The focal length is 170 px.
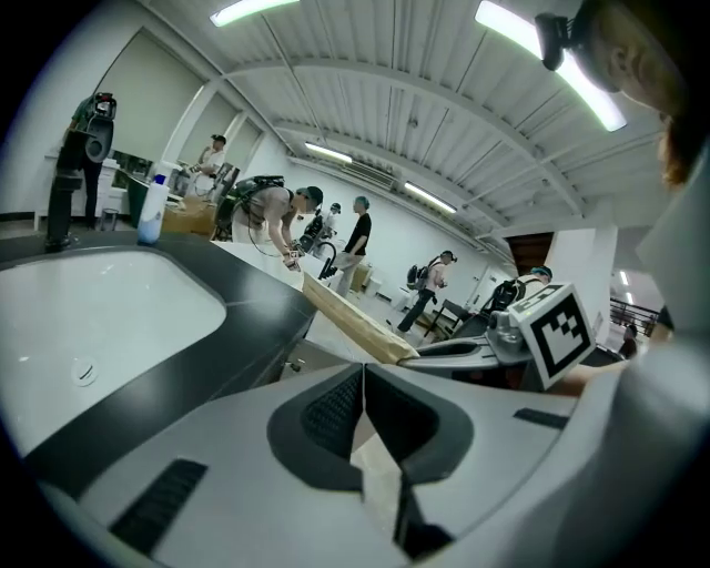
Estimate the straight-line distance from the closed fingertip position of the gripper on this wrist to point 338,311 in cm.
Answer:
10.0

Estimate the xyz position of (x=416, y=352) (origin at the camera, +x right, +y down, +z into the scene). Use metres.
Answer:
(0.067, 0.079, 0.178)

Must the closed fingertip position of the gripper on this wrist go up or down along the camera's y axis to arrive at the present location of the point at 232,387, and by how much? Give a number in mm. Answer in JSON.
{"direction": "down", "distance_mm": 45}

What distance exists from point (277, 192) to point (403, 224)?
3.590 meters

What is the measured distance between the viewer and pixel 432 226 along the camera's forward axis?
4140 mm

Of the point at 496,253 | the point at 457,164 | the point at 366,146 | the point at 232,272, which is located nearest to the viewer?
the point at 232,272

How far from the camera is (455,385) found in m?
0.068

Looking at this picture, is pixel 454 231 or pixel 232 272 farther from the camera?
pixel 454 231

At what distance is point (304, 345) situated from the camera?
1.219ft

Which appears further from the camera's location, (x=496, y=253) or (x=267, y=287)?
(x=496, y=253)

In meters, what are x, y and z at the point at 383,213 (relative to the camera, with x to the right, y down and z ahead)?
(0.664, -1.843, 4.197)

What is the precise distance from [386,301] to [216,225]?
4.018 metres

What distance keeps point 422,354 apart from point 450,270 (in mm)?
4798

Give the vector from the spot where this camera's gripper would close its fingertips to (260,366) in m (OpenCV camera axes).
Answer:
(-0.118, 0.040, 0.052)

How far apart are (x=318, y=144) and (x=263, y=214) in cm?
300.9

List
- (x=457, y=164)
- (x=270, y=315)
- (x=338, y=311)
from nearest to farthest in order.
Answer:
(x=338, y=311) → (x=270, y=315) → (x=457, y=164)

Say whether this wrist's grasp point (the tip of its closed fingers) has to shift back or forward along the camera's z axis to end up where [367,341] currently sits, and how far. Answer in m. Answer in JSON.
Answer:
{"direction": "forward", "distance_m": 0.078}

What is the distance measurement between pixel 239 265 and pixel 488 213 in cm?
388.1

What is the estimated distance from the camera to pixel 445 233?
413.1 centimetres

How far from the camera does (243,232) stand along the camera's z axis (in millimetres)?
1296

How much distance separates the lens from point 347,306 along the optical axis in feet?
0.650

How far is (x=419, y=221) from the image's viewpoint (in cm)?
414.8

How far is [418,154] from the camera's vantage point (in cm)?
242.3

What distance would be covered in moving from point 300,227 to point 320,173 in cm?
166.3

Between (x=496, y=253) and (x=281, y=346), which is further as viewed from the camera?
(x=496, y=253)

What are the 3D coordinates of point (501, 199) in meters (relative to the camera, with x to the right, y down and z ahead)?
(2.538, -1.491, 2.232)

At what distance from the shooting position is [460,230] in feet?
12.876
